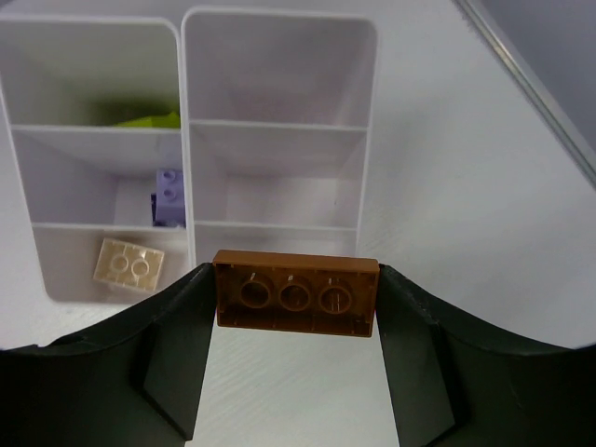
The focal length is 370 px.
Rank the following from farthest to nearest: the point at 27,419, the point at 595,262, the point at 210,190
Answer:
the point at 595,262 → the point at 210,190 → the point at 27,419

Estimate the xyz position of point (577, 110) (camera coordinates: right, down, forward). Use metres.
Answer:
(0.243, -0.096, 0.311)

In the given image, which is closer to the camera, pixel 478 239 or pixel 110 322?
pixel 110 322

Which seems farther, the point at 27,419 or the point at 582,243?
the point at 582,243

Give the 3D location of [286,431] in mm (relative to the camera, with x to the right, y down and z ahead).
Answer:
(-6, 160, 278)

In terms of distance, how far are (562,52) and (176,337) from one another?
371mm

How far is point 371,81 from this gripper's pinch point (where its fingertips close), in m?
0.104

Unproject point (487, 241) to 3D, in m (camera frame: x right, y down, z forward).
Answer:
(0.153, 0.016, 0.290)

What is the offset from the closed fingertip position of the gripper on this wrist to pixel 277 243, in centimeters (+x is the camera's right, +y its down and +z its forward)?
(-1.3, -0.4, 13.8)

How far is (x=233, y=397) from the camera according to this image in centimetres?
28.2

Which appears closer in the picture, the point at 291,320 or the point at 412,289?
the point at 412,289

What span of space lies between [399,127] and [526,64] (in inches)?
5.21

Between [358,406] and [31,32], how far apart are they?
1.030ft

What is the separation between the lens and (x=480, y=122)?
301 millimetres

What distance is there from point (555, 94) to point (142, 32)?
334 millimetres

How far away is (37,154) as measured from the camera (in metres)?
0.209

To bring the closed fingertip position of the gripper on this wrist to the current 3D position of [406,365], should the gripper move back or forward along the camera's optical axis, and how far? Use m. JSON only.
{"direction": "back", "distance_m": 0.047}

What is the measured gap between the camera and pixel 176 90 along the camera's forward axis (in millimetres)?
244

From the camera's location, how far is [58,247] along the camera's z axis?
0.749 feet

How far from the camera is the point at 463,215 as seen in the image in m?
0.293

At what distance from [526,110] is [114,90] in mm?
320

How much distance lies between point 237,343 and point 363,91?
0.672 feet

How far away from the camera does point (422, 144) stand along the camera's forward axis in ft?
0.985

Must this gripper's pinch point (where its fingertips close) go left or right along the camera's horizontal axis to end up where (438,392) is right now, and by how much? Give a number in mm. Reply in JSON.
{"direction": "right", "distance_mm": 31}

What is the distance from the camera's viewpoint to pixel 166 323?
93mm

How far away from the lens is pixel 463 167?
0.975 ft

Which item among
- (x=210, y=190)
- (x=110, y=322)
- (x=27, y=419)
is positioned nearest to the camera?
(x=27, y=419)
